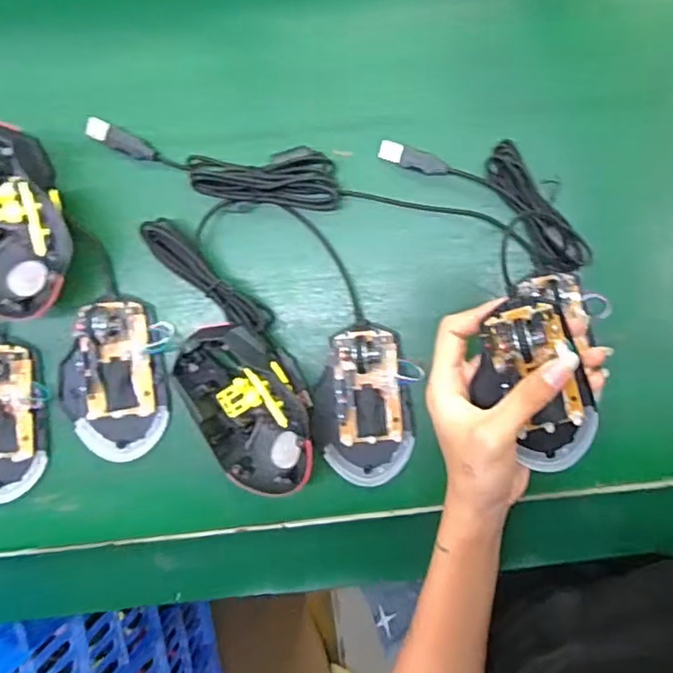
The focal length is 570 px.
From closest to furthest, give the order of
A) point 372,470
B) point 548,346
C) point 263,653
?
point 548,346, point 372,470, point 263,653

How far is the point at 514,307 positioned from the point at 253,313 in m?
0.180

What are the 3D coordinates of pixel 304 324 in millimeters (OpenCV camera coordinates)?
(-17, -8, 423)

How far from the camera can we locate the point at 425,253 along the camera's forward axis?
41.2 centimetres

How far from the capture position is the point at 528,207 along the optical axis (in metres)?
0.387

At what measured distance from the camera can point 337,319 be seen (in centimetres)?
41.9

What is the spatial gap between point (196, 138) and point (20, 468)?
366 mm

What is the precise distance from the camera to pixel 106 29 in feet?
1.935

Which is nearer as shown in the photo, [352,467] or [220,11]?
[352,467]

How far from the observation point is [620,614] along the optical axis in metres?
0.351

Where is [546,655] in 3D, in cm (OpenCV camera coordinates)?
(15.0, 22.6, 37.8)

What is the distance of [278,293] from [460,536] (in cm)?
21.1

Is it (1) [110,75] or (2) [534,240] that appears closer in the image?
(2) [534,240]

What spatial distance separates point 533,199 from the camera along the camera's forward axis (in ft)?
1.258

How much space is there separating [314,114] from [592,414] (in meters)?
0.416

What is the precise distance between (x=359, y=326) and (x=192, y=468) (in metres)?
0.188

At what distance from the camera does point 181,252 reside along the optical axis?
1.371 ft

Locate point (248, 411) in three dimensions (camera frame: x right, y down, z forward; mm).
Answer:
(-56, 54, 423)

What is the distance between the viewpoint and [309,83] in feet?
1.910

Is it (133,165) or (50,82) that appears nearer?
(133,165)

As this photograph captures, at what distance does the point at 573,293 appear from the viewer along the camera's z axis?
15.06 inches

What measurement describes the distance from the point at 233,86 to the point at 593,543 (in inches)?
21.20

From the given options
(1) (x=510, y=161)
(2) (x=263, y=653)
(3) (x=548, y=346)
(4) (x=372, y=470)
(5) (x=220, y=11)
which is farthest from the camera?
(2) (x=263, y=653)
